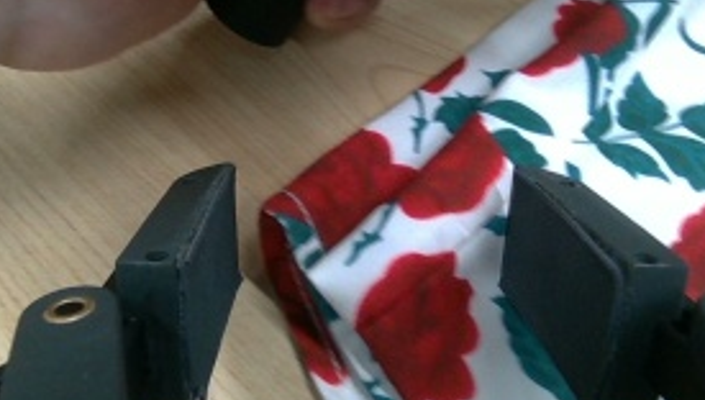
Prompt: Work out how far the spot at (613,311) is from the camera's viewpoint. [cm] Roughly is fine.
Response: 7 centimetres

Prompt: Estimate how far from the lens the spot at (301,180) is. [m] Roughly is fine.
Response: 0.12 metres

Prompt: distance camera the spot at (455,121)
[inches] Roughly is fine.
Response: 5 inches

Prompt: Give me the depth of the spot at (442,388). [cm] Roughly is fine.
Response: 9 centimetres

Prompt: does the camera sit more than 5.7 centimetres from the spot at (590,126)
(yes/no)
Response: yes

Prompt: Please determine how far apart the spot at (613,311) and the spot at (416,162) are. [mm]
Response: 53 millimetres

